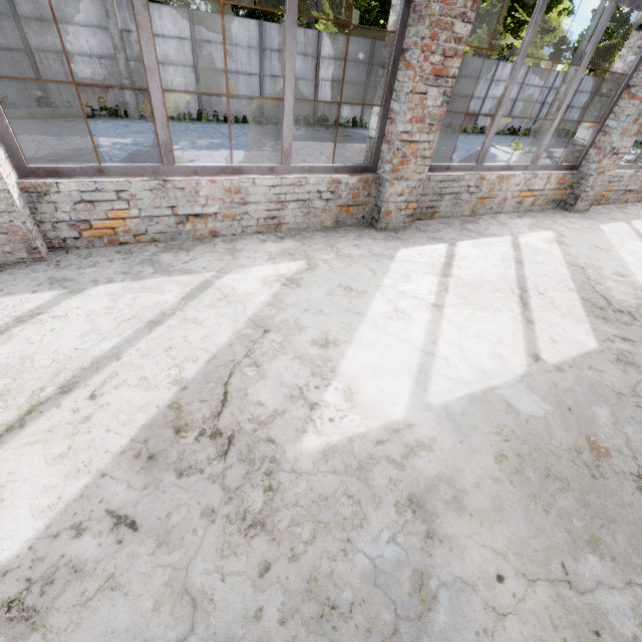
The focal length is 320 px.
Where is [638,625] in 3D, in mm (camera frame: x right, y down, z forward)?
(1506, 1444, 1522)

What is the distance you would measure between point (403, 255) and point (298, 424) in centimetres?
282

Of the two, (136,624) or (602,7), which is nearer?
(136,624)

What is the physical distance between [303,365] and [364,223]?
294 centimetres

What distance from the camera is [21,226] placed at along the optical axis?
9.66ft

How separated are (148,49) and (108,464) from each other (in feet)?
10.9

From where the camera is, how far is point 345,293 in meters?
3.35

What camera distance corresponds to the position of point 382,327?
2996 mm

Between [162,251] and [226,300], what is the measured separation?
118 centimetres

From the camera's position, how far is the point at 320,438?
2072 millimetres

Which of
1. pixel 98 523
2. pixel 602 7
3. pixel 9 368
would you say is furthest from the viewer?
pixel 602 7

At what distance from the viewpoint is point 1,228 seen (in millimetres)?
2895

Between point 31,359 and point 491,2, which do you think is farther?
point 491,2

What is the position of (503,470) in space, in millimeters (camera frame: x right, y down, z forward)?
(1158, 954, 2041)

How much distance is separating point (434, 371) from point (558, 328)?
1.67 m

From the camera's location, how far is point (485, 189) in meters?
5.27

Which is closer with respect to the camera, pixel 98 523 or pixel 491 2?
pixel 98 523

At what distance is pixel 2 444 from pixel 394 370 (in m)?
2.55

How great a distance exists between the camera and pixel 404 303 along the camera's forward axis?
10.9ft

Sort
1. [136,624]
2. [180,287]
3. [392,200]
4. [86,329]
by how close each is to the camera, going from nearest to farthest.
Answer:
[136,624]
[86,329]
[180,287]
[392,200]

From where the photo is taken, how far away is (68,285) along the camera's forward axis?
9.71 feet

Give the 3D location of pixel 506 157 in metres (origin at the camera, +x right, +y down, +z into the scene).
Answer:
(9.20, -8.11, 15.96)

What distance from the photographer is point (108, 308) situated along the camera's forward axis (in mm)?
2785
